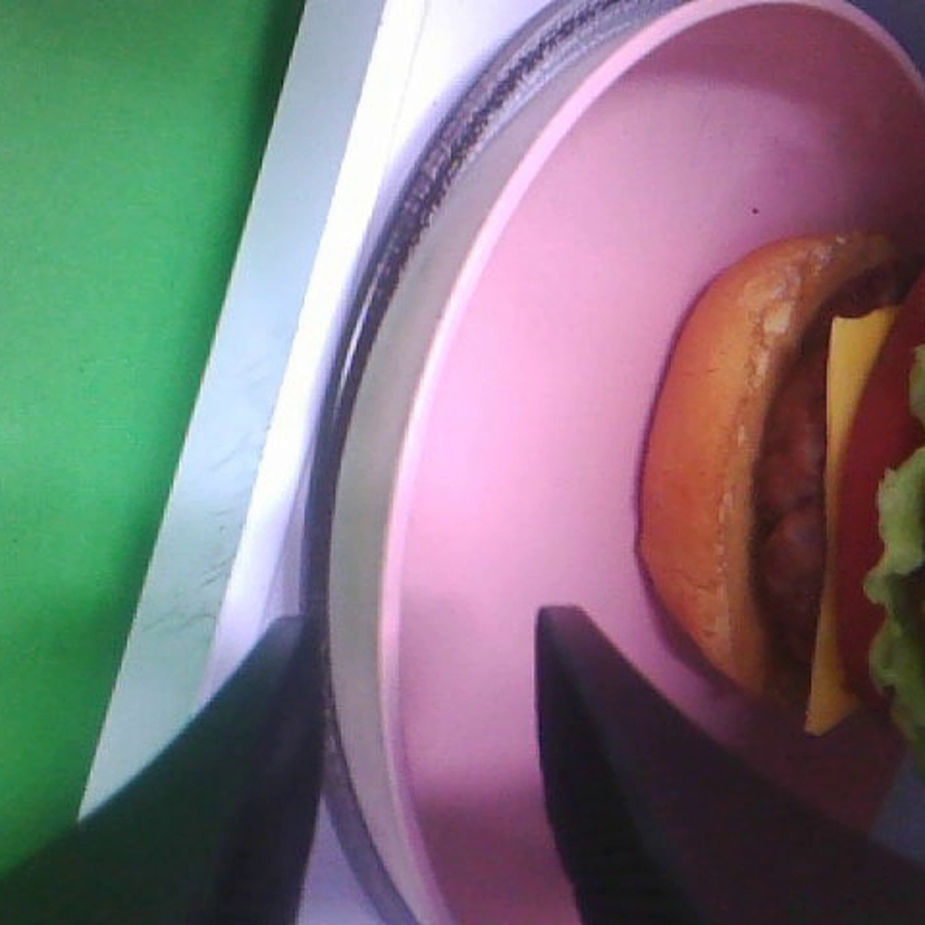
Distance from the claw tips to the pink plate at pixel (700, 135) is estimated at 127 mm.
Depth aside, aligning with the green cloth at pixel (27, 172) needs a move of 66 mm left and 53 mm up.
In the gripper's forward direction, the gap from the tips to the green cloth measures 72 mm.
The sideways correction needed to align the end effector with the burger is 75 mm right.
